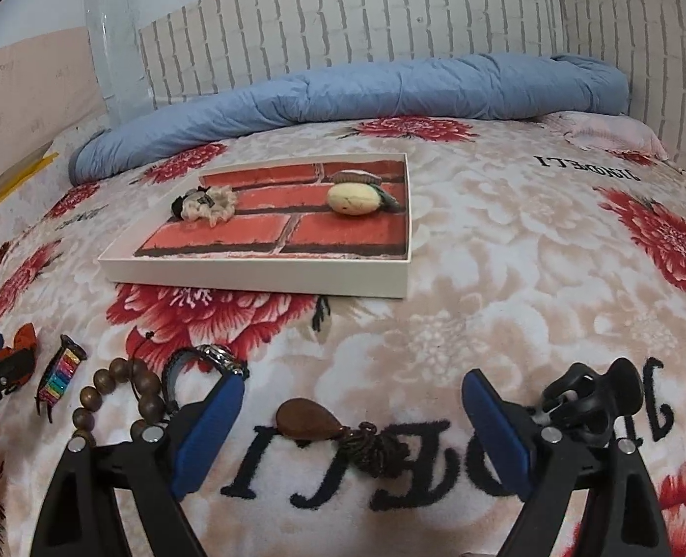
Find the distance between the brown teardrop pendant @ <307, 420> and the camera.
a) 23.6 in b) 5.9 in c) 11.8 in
b)
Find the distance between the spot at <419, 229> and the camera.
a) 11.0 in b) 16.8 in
a)
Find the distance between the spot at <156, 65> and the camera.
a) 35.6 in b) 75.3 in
a)
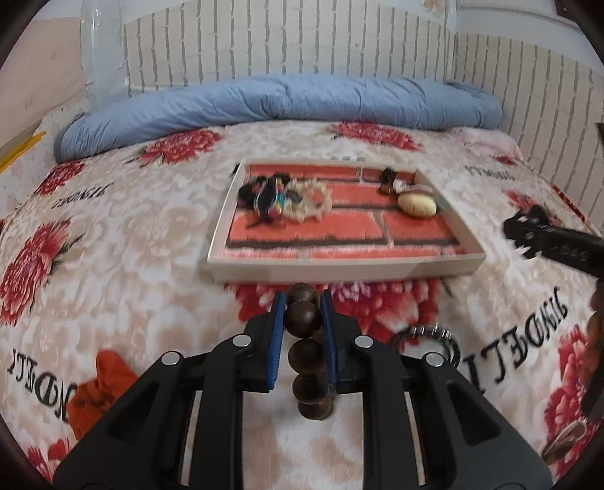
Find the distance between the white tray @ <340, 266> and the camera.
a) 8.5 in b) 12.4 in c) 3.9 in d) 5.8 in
a)
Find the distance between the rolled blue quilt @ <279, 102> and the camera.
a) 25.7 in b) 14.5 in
a)
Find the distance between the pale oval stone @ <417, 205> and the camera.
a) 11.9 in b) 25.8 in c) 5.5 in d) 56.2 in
a)
